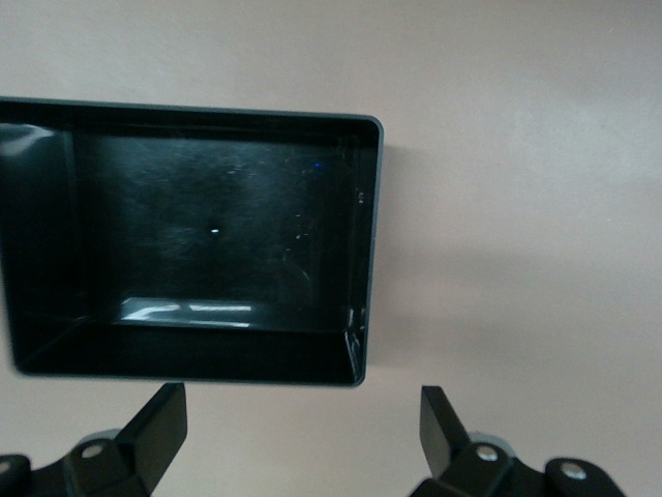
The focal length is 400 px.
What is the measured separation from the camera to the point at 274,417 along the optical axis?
48.8 cm

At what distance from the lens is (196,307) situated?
456 mm

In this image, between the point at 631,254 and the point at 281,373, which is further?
the point at 631,254

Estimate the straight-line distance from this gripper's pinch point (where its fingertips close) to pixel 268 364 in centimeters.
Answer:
24.7

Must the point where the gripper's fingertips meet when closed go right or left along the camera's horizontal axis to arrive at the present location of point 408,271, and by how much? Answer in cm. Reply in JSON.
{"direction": "right", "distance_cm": 9.5}

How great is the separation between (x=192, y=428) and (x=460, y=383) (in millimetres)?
332

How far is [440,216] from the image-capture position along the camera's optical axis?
439mm

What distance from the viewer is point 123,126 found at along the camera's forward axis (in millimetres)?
408

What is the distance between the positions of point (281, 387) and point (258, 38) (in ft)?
1.263

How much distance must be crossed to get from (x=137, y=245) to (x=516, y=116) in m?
0.430

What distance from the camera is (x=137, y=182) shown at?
0.423m

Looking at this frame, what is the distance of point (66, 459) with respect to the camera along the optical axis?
0.103 metres

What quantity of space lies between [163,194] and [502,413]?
47.6cm

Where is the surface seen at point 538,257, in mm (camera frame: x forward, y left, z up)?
(451, -232, -8)

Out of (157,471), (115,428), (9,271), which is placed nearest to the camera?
(157,471)

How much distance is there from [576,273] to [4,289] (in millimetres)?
578

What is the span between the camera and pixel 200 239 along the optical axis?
438 millimetres

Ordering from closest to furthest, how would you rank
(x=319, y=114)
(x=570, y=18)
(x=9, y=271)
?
(x=319, y=114)
(x=9, y=271)
(x=570, y=18)

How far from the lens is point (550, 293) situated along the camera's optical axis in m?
0.461

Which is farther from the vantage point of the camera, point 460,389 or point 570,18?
point 460,389

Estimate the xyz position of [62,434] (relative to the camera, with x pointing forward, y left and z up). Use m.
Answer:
(0.486, 0.332, -0.226)

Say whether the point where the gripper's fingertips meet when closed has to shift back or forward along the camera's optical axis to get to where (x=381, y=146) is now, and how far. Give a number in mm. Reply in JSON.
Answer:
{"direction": "forward", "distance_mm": 156}

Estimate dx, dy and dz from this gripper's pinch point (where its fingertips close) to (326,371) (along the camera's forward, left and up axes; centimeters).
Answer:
(22.8, -0.4, -5.9)

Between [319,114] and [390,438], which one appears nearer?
[319,114]

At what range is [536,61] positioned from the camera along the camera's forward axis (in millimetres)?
405

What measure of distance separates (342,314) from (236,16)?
1.080 ft

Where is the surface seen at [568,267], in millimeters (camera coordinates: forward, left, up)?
(455, -269, -20)
